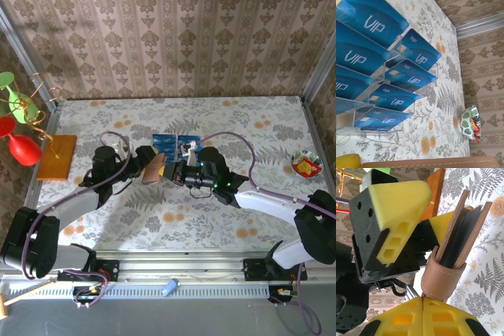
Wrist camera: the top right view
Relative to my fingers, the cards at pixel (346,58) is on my left.
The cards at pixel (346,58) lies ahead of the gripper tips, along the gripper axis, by 102 millimeters.
